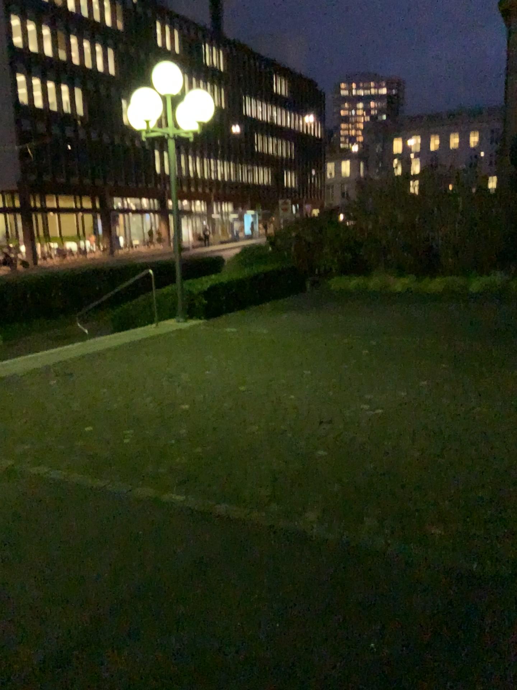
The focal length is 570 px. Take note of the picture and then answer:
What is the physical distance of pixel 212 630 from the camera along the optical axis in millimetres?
2264

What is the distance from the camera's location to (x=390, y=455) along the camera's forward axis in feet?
12.5

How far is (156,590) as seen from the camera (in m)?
2.53

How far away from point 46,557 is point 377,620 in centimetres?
160

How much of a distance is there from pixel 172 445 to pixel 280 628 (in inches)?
80.4

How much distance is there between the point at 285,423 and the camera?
176 inches

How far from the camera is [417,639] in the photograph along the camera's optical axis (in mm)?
2156

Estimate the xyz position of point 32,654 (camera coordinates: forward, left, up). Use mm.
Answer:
(2170, 850, -1199)

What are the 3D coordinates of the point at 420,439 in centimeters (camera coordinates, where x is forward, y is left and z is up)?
(403, -114, -71)

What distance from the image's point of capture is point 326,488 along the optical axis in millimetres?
3398

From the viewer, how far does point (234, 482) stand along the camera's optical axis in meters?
3.51

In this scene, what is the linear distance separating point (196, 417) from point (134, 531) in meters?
1.71

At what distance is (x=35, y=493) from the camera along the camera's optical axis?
3.49 metres

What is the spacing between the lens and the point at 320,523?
3023 mm

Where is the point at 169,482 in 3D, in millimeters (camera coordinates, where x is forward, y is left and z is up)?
(3555, 543, -897)

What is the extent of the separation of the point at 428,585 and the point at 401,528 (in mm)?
466

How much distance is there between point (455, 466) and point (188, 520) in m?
1.69
